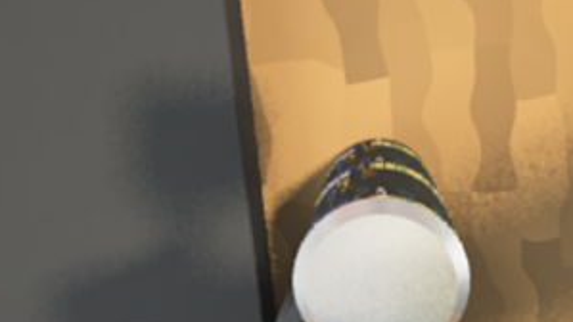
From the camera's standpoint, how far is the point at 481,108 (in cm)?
29.8

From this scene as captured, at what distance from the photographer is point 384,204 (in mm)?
179

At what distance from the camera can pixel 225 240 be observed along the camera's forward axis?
28.9 centimetres

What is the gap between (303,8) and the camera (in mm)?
302

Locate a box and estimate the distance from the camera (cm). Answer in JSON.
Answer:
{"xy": [12, 129], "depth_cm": 29.3}

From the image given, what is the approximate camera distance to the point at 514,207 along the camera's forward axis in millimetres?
303

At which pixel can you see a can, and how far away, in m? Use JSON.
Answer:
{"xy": [380, 257], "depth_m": 0.179}

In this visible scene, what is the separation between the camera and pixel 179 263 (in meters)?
0.294

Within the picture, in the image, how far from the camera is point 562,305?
1.011 ft
